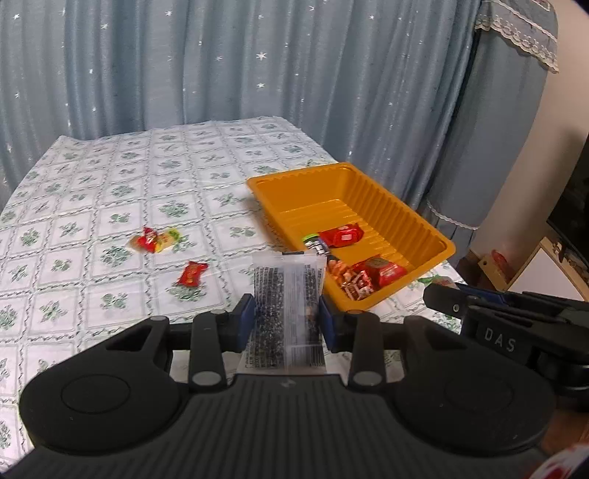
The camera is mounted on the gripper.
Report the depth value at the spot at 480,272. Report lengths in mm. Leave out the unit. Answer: 1282
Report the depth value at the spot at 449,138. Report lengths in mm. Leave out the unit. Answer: 1167
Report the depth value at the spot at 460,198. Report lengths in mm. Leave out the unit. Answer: 1178
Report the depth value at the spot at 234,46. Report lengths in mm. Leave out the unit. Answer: 736
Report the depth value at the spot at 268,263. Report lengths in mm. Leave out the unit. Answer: 165
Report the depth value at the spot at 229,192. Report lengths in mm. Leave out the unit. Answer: 506
